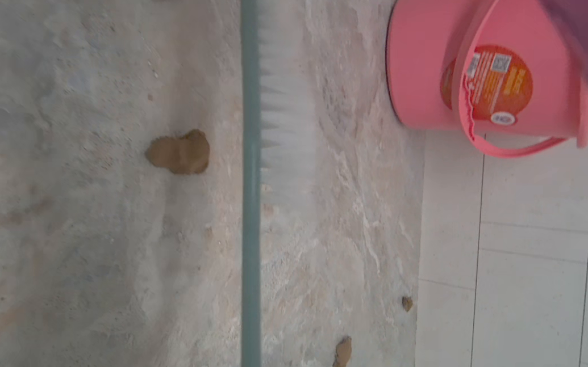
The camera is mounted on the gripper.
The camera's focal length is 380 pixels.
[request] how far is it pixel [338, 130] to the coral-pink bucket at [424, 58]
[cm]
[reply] 12.6
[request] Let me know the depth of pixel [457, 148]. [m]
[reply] 0.604
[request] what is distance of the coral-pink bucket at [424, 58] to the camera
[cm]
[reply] 42.4
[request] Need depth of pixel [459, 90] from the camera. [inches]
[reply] 15.8
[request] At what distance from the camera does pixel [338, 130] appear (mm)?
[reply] 384
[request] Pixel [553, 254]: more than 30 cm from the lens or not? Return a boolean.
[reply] True
